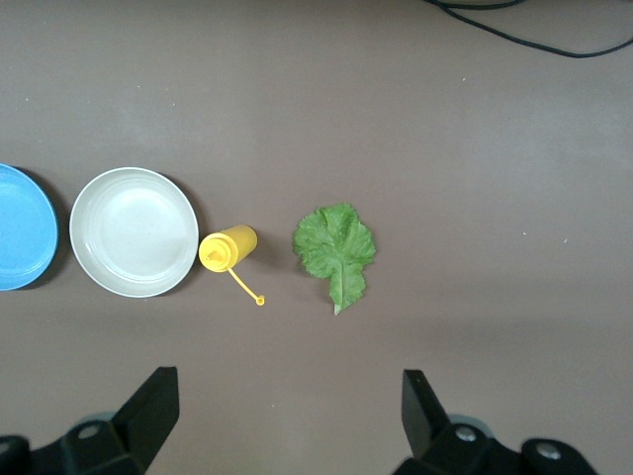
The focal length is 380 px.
In a horizontally flipped copy of this photo, which side would the yellow squeeze bottle located at (x=225, y=247) be on compared with the green lettuce leaf, left or right?

Right.

Suppose the robot is aiming for the green lettuce leaf but is positioned above the yellow squeeze bottle located at (x=225, y=247) by mistake. To fix this, should it move right or left?

Right.

